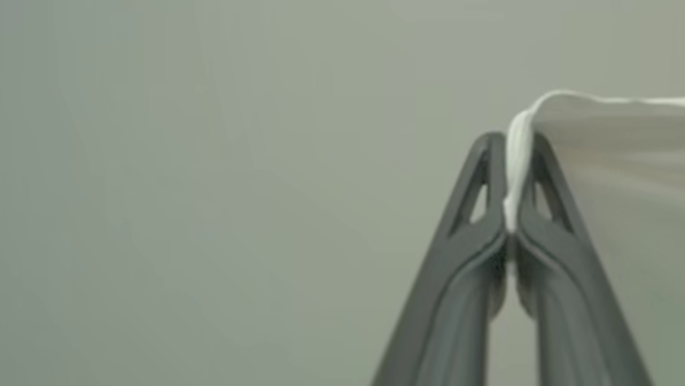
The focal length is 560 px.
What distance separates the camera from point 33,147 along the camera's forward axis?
46.3cm

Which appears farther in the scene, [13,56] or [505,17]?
[13,56]

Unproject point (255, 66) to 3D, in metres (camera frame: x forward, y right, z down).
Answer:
(0.408, -0.060, -0.089)

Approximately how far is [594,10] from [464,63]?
0.097 m

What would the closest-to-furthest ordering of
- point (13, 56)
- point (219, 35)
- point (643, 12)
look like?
point (643, 12) → point (219, 35) → point (13, 56)

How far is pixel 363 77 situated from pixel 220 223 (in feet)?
0.467

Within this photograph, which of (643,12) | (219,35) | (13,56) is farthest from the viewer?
(13,56)

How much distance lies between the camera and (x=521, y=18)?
352 millimetres

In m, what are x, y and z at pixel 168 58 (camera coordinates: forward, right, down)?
(0.425, -0.121, -0.097)

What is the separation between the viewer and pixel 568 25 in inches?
13.61

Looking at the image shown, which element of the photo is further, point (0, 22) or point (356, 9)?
point (0, 22)

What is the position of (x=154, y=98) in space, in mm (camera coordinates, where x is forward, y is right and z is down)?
(433, -130, -69)

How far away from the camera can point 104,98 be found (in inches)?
17.38

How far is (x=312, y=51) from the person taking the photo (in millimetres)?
394

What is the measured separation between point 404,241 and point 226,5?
0.674 ft

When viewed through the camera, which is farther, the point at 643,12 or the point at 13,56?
the point at 13,56

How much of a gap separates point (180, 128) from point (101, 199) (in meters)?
0.079

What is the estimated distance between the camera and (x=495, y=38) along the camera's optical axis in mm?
359

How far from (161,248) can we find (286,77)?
150 millimetres

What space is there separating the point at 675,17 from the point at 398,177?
22.0cm

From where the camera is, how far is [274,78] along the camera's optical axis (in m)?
0.406

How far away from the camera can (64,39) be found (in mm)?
441

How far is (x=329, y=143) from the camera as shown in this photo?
401mm
